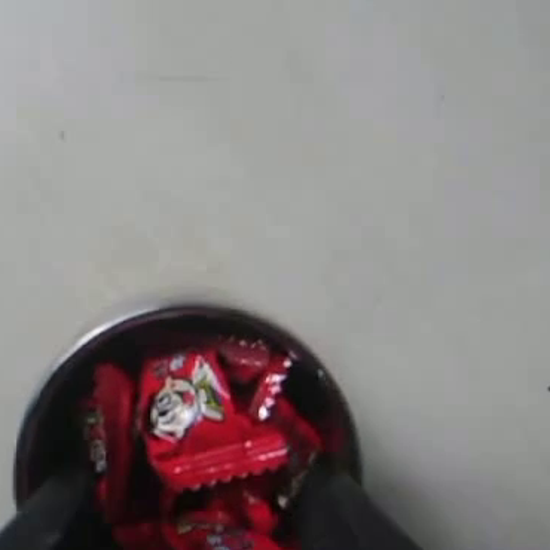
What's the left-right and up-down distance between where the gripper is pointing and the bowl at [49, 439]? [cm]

left 3.0cm; up 0.0cm

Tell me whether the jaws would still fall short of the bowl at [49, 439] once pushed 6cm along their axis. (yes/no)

no

